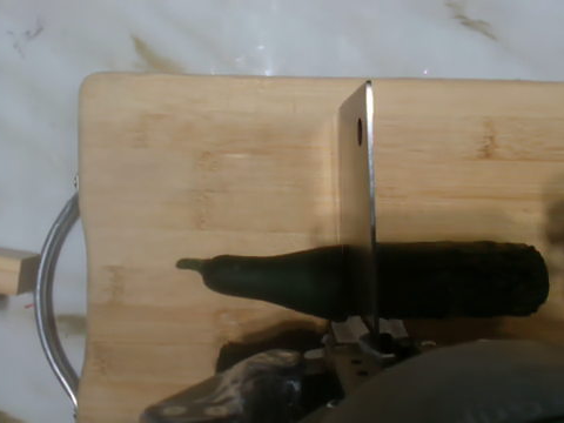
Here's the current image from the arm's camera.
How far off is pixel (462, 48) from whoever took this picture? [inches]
about 11.1 inches
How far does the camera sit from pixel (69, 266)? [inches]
about 11.4 inches
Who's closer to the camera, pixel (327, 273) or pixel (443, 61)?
pixel (327, 273)
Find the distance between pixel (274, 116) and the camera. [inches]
about 10.4 inches
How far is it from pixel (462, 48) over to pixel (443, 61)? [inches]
about 0.5 inches
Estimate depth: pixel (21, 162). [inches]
about 11.3 inches
